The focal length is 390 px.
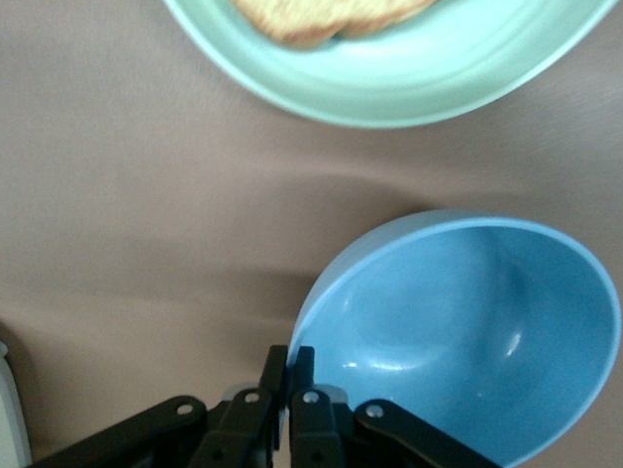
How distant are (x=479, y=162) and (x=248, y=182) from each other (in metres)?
0.117

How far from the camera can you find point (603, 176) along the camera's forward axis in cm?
18.8

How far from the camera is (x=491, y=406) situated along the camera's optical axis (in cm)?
18.0

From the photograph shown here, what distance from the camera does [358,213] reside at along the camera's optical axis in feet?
0.662

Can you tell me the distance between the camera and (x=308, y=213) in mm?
203

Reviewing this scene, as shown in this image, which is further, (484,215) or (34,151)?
(34,151)

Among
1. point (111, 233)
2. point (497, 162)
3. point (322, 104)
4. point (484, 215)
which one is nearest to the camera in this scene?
point (484, 215)

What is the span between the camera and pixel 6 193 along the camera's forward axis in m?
0.210

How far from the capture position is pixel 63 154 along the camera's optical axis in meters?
0.200

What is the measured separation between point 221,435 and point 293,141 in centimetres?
13.7

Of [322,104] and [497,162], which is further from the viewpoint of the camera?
[497,162]

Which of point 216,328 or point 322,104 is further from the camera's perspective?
point 216,328

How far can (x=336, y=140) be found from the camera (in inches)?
7.46

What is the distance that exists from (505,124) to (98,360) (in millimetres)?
274

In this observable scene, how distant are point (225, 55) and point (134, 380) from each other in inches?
8.24

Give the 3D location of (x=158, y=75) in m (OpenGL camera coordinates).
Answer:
(-0.073, 0.076, -0.184)

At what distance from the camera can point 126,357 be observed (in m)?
0.244

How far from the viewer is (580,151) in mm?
184

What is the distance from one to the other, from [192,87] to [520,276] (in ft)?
0.584

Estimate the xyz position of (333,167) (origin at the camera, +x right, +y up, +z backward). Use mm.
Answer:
(11, 34, -194)

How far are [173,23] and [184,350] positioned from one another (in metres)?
0.181

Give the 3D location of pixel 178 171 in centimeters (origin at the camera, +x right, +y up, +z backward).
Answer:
(-6.9, 3.3, -20.0)

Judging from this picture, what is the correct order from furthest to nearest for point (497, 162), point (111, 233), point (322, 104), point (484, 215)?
point (111, 233)
point (497, 162)
point (322, 104)
point (484, 215)
